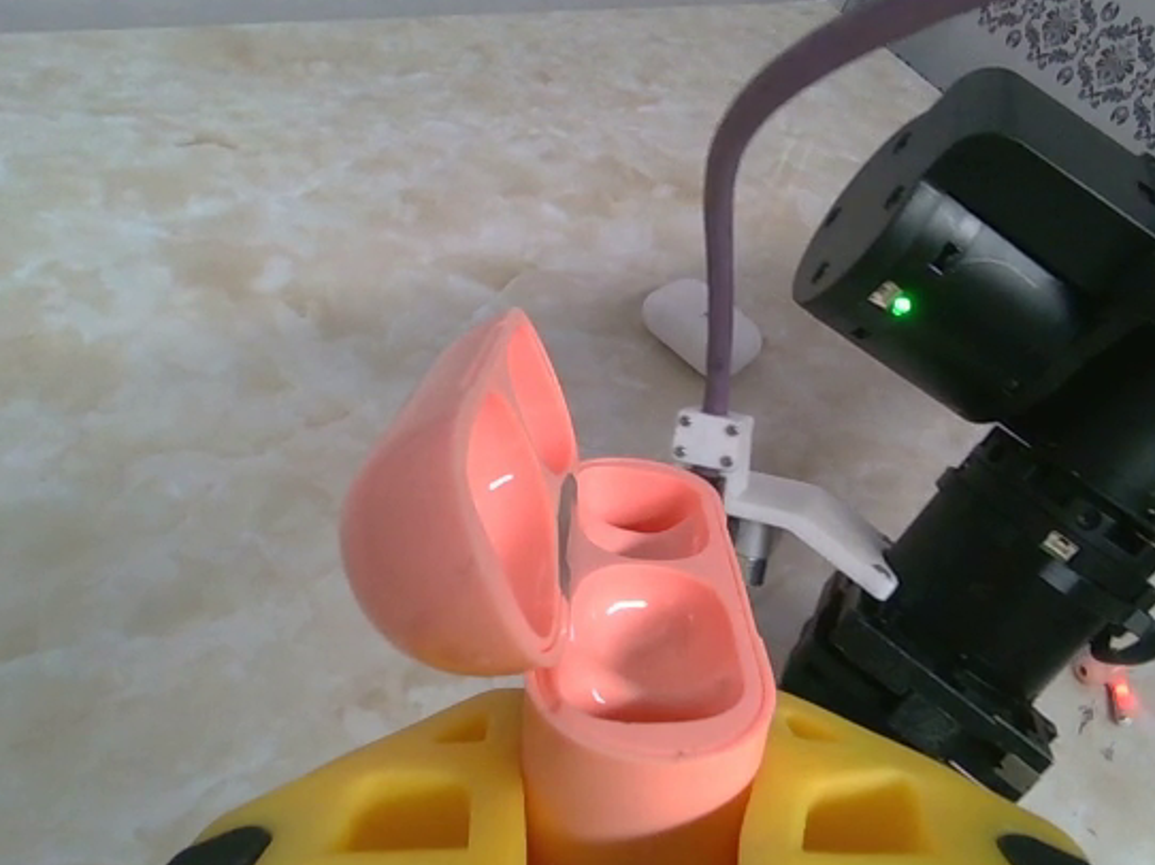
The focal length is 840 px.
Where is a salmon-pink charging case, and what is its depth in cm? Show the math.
Location: (503, 555)
Endpoints: (411, 400), (742, 790)
Size in the image = √((742 - 411)² + (790 - 400)²) = 512 px
Physical size ≈ 4.3 cm
Distance from the camera = focal length × physical size / size in the image = 840 × 4.3 / 512 = 7.1 cm
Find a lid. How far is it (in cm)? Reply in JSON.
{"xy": [452, 503], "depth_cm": 6.3}
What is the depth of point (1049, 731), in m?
0.22
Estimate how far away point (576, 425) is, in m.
0.38
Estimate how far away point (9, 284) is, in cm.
34.7
